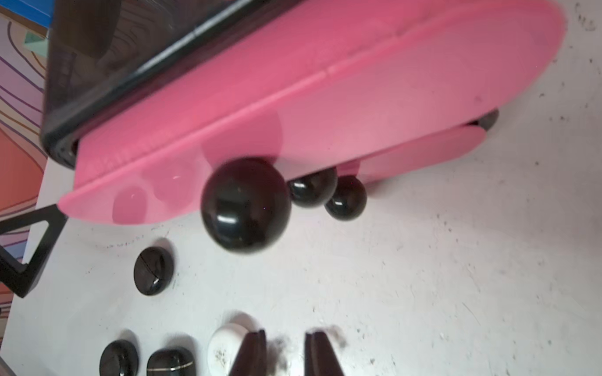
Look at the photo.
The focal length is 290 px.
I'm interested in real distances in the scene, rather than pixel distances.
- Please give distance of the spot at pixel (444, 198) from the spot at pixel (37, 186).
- roughly 67.4 centimetres
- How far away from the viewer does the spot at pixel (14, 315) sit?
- roughly 46.8 centimetres
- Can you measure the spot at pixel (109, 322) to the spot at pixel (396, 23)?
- roughly 43.2 centimetres
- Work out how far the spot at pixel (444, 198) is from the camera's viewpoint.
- roughly 21.6 centimetres
